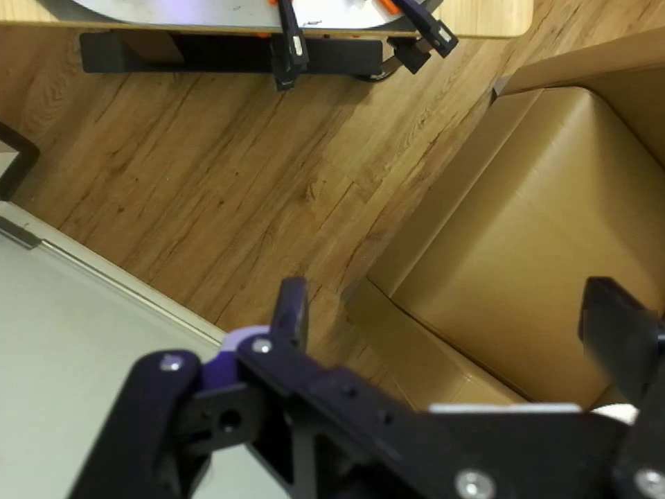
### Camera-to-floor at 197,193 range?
4.3ft

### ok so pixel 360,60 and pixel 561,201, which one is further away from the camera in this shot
pixel 360,60

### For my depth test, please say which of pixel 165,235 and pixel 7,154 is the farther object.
pixel 165,235

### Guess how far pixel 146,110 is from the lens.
4.1ft

